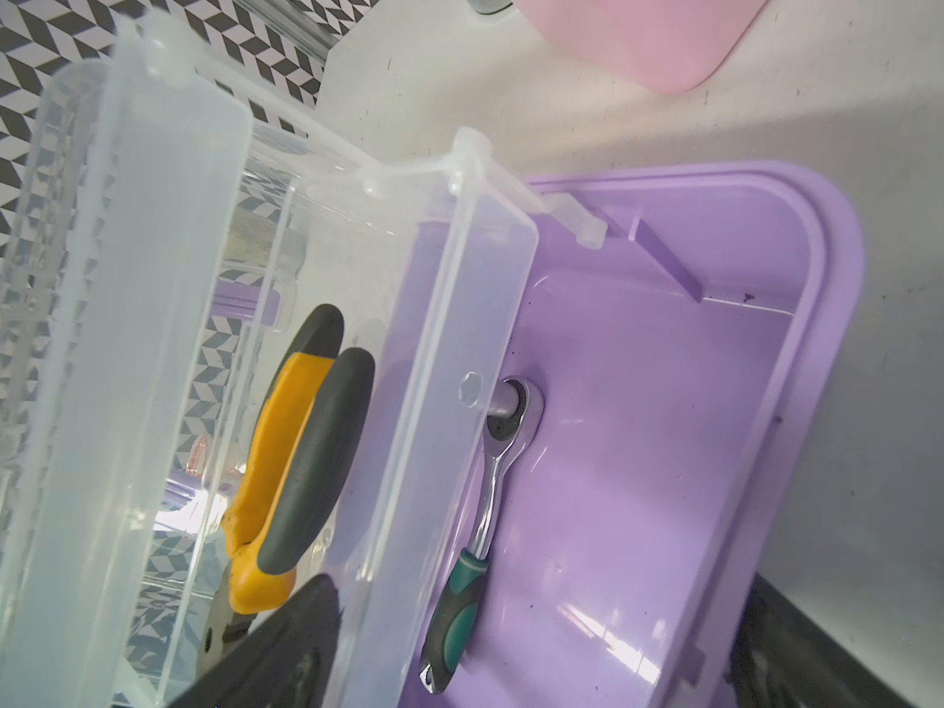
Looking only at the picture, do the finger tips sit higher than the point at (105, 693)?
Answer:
yes
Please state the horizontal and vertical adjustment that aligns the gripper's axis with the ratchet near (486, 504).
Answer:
0.5 cm left; 5.8 cm down
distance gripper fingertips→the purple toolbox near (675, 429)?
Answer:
9.2 cm
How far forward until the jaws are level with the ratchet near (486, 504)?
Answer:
8.4 cm
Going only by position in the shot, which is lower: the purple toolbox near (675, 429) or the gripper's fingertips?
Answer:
the gripper's fingertips
